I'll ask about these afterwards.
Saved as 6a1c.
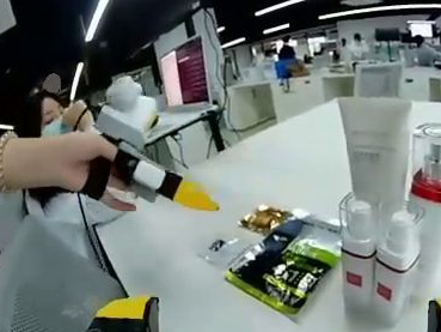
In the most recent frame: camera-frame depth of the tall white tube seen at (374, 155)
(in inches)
Roughly 6.5 inches from the viewpoint.
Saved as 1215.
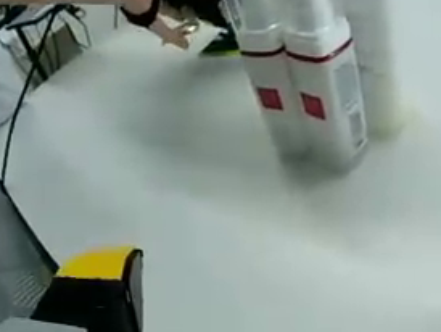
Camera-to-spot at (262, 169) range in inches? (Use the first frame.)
About 22.5 inches from the camera.
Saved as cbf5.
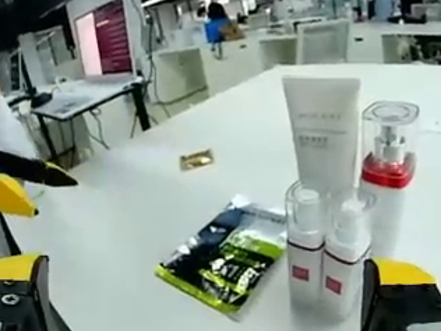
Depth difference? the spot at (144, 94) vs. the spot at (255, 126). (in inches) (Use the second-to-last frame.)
Looks like 4.6 inches.
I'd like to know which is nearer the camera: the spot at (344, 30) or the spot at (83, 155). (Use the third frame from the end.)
Pretty sure it's the spot at (83, 155).
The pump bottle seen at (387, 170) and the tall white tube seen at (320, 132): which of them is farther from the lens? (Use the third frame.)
The tall white tube is farther.
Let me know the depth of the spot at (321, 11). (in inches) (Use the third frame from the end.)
It's roughly 176.9 inches from the lens.
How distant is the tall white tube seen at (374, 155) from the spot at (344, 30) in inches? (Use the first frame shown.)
That's roughly 228.6 inches.
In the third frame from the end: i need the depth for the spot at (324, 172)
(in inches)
The camera is 18.3 inches from the spot at (324, 172).
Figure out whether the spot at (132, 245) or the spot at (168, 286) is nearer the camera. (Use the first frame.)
Going with the spot at (168, 286).
